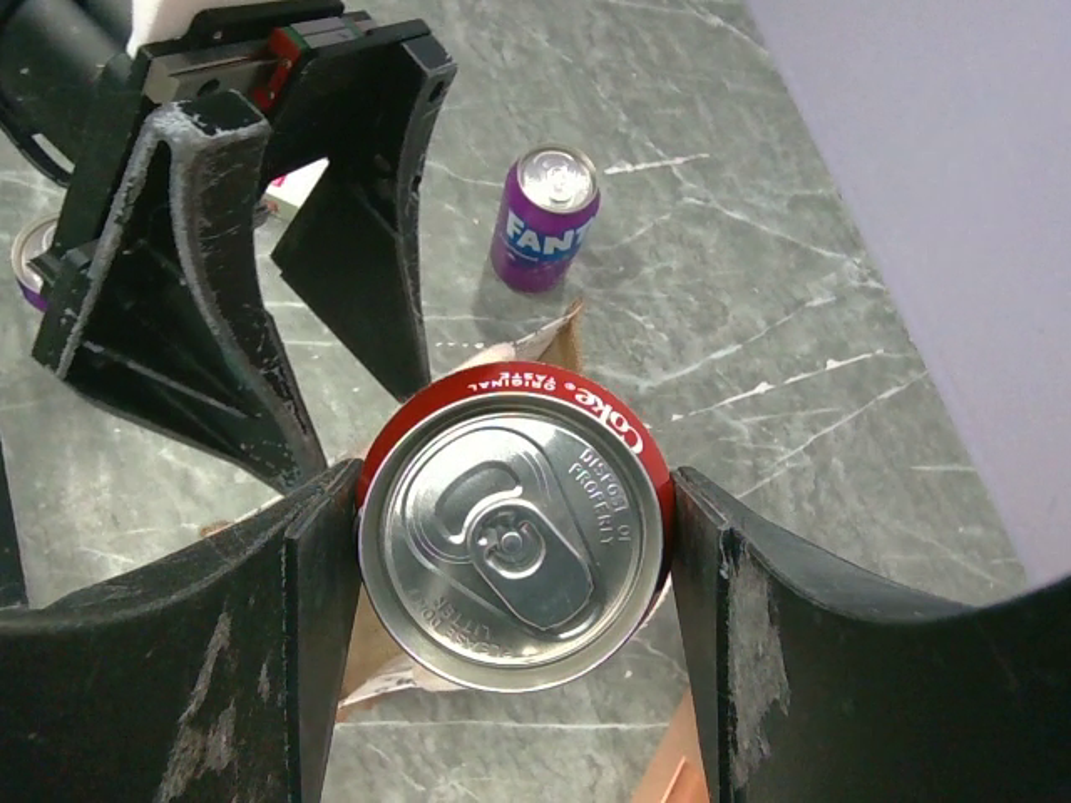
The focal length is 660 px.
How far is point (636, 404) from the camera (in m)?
0.52
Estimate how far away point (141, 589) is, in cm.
7.2
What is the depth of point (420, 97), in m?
0.20
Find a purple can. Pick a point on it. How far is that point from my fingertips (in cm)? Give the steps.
Where the fingertips would meet: pixel (534, 471), depth: about 14.9 cm
Purple can: pixel (548, 208), depth: about 42.2 cm
Forward = object depth - fingertip depth = 42.2 - 14.9 = 27.3 cm
Right of the fingertips: about 0.3 cm
Down from the fingertips: about -13.8 cm
Straight-line distance = sqrt(forward^2 + right^2 + down^2) = sqrt(27.3^2 + 0.3^2 + (-13.8)^2) = 30.6 cm
